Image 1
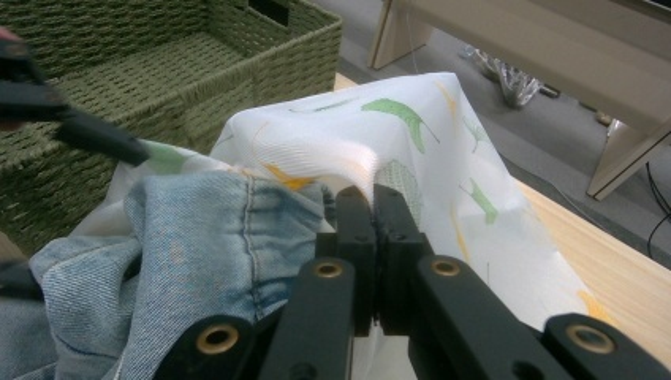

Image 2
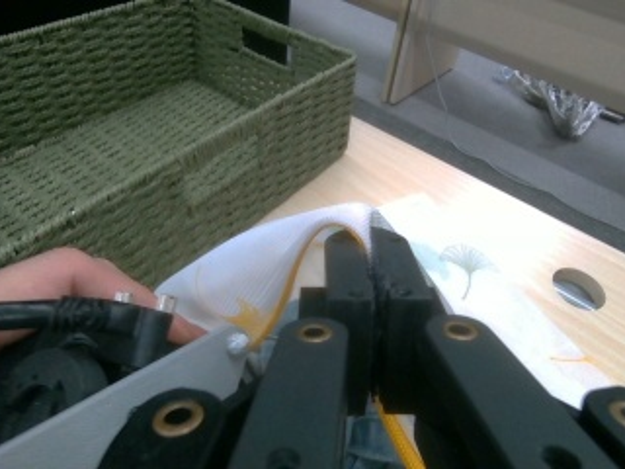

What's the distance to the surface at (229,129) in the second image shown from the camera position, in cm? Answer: 33 centimetres.
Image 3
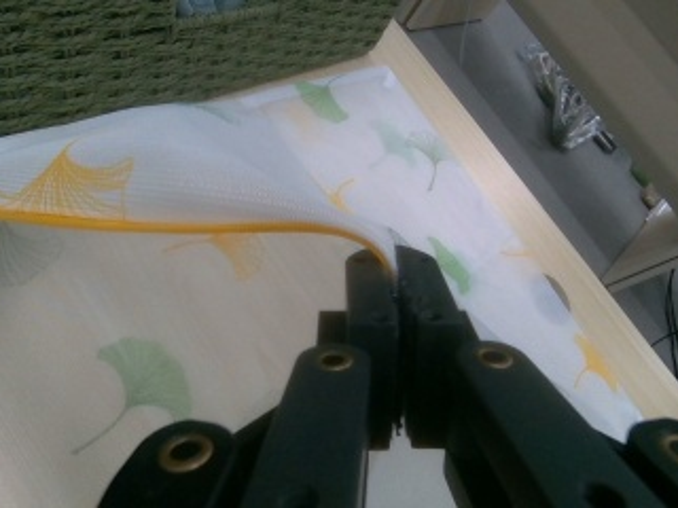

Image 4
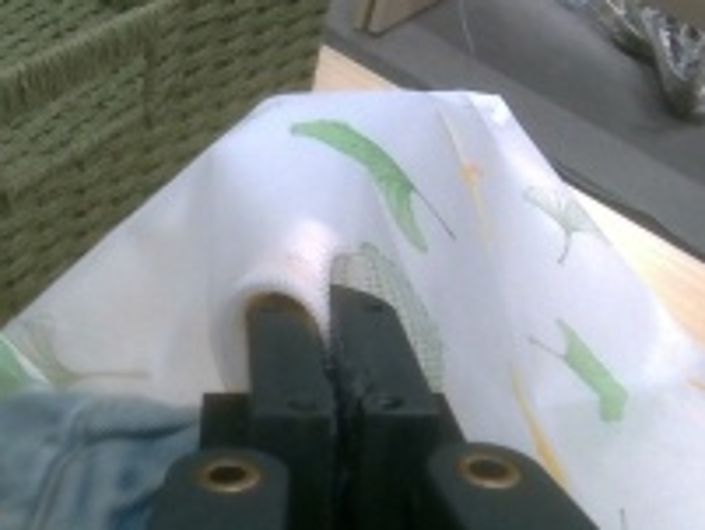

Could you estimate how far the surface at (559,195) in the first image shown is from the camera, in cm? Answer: 148 centimetres.
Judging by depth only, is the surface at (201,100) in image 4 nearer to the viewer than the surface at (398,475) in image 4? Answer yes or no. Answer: No.
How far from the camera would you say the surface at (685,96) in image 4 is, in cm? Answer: 194 centimetres.
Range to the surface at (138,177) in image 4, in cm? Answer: 36 centimetres.
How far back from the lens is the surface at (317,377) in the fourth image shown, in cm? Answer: 9 centimetres.
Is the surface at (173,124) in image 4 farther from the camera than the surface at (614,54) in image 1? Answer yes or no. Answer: No.
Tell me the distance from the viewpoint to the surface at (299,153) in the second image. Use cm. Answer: 43 centimetres.
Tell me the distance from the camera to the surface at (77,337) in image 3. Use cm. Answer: 23 centimetres.
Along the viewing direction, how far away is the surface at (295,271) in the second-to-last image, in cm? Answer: 30 centimetres.
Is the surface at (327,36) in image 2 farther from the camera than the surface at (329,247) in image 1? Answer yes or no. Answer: Yes.
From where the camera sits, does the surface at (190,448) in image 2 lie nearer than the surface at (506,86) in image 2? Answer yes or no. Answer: Yes.
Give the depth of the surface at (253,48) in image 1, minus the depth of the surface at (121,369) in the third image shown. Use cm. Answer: 29 centimetres.
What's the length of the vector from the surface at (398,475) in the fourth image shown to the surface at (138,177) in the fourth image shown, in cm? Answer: 30 centimetres.
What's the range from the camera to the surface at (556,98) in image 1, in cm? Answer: 201 centimetres.
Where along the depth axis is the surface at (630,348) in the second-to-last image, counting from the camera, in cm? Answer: 44 centimetres.
